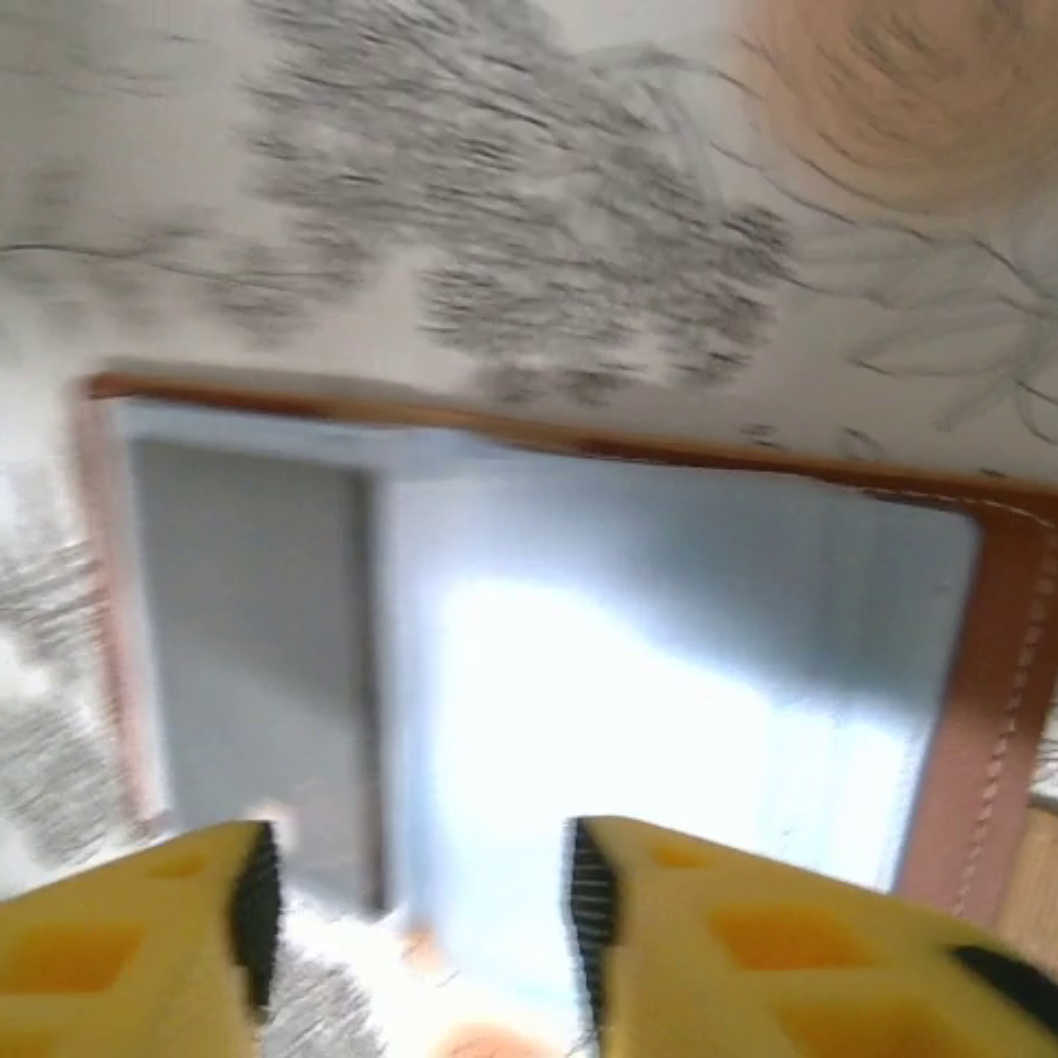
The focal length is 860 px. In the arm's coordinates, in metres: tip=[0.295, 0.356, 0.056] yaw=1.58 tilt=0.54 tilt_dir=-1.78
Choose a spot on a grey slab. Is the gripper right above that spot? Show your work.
Grey slab: pixel (245, 642)
Spot straight below the gripper: (557, 698)
Gap right in the picture ≈ -0.058 m
Gap up in the picture ≈ -0.004 m
Picture right, in the arm's axes = (cos(yaw), sin(yaw)) = (cos(1.58), sin(1.58)) = (-0.009, 1.000)
Picture up, in the arm's axes = (-sin(yaw), cos(yaw)) = (-1.000, -0.009)
Move = gap right * picture right + gap up * picture up = -0.058 * (-0.009, 1.000) + (-0.004) * (-1.000, -0.009) = (0.005, -0.058) m
Target = tip + move = (0.295, 0.356) + (0.005, -0.058) = (0.300, 0.298) m
Distance to move = sqrt(0.005^2 + (-0.058)^2) = 0.058 m
Lined up (within 0.02 m)? 0.058 >= 0.02, so no
